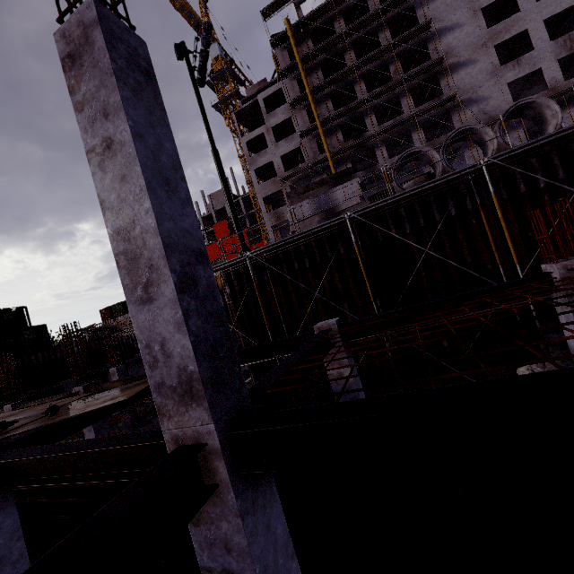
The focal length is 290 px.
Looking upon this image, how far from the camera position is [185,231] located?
2824 millimetres

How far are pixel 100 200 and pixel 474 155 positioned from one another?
3628 cm

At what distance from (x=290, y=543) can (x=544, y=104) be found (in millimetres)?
13521

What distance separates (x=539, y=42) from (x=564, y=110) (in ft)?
22.8

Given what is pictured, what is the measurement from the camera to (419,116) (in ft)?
100

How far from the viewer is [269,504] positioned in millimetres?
2770

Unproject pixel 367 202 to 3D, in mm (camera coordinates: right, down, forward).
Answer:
(3975, -4197, 14211)

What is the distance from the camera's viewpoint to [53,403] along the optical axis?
8.86 metres

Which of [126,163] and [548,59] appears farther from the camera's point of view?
[548,59]

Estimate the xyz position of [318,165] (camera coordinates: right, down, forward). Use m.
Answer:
(3.89, -14.85, 35.06)

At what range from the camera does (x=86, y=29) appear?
8.74ft

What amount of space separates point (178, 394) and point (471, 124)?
40.4ft

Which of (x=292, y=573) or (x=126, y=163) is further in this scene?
(x=292, y=573)

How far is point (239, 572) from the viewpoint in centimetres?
243

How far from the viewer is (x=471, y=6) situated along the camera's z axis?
28.7 m

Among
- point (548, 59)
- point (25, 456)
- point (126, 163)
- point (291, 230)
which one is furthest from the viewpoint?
point (548, 59)

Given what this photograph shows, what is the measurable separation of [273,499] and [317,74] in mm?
42097

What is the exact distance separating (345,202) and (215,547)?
14003 millimetres

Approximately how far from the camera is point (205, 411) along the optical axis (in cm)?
245

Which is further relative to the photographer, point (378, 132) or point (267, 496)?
point (378, 132)

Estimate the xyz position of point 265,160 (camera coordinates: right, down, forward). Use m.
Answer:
(-2.78, -16.60, 37.81)

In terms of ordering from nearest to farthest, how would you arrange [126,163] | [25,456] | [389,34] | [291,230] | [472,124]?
1. [126,163]
2. [25,456]
3. [472,124]
4. [291,230]
5. [389,34]

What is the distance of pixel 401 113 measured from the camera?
3619 cm
